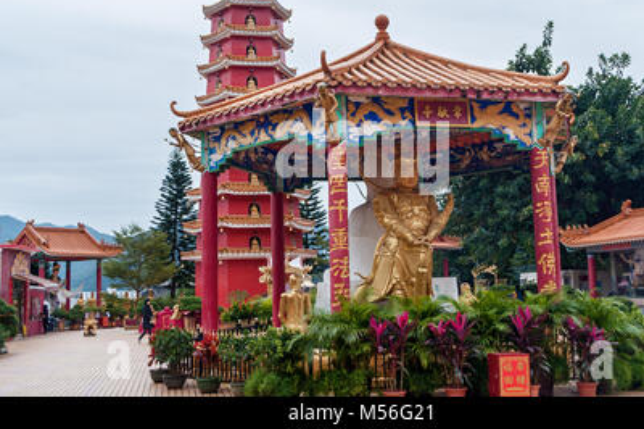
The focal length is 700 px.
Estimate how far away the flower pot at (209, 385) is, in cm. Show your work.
Edge pixels: (196, 384), (220, 384)
True span ≈ 36.5 cm
Span in pixels = 220 − 196 = 24 px
Depth = focal length × true span ÷ span in pixels = 700 × 36.5 ÷ 24 = 1064.6 cm
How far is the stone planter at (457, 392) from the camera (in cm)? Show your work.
Edge pixels: (445, 392), (467, 392)
True span ≈ 27.8 cm
Span in pixels = 467 − 445 = 22 px
Depth = focal length × true span ÷ span in pixels = 700 × 27.8 ÷ 22 = 884.5 cm
